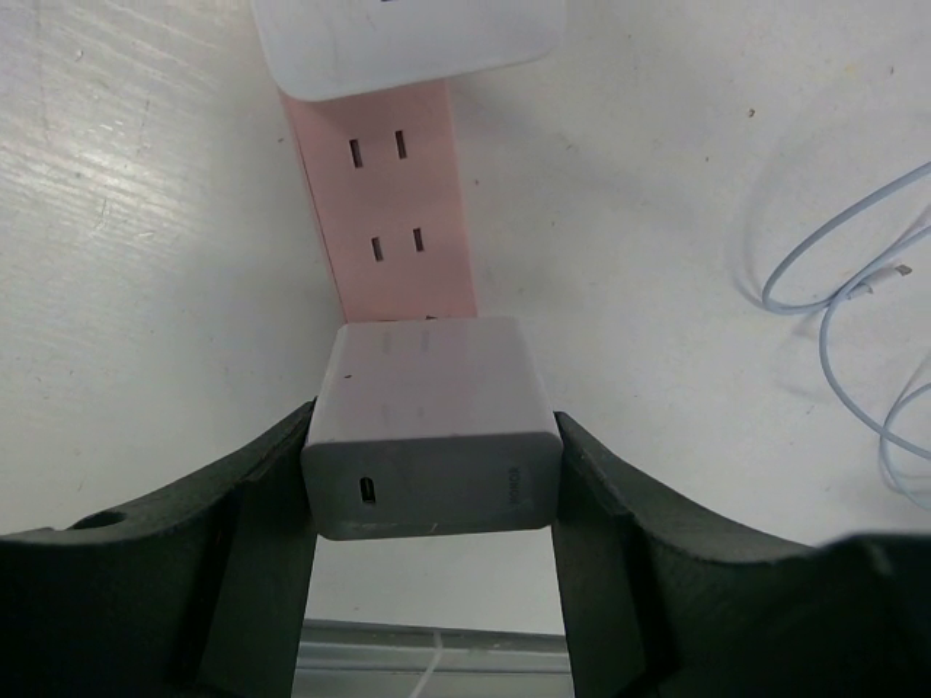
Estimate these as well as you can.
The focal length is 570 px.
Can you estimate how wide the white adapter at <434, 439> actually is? Measured across, the white adapter at <434, 439> comes to 2.0 inches.
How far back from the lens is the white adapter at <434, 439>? The range from the camera to the white adapter at <434, 439> is 4.5 inches.
